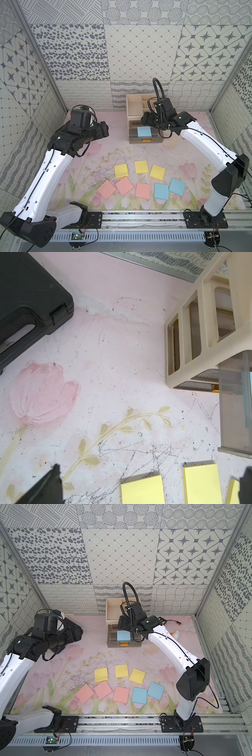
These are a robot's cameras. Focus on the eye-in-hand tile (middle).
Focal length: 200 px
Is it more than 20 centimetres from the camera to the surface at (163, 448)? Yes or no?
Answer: Yes
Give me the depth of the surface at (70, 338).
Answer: Roughly 0.42 metres from the viewpoint.
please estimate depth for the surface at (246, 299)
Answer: About 0.22 metres.
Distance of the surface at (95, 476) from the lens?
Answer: Approximately 0.37 metres.
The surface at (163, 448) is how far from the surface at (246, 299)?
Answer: I'd say 0.29 metres.
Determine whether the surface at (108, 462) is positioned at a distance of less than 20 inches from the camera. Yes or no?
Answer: Yes
